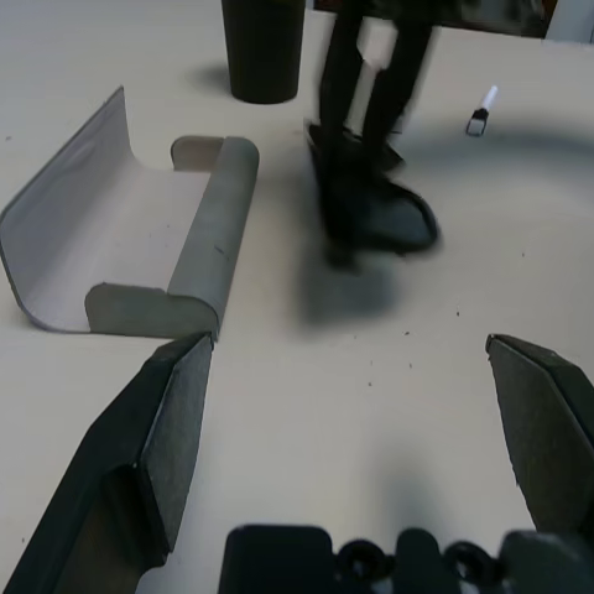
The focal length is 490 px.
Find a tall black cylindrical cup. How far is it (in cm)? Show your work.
Pixel: (262, 27)
Edge pixels: (228, 51), (300, 51)
Size in the image = 300 - 228 = 72 px
True size ≈ 5.8 cm
Depth = focal length × true size / size in the image = 490 × 5.8 / 72 = 39.5 cm
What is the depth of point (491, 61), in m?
0.527
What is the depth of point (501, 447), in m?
0.174
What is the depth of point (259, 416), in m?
0.180
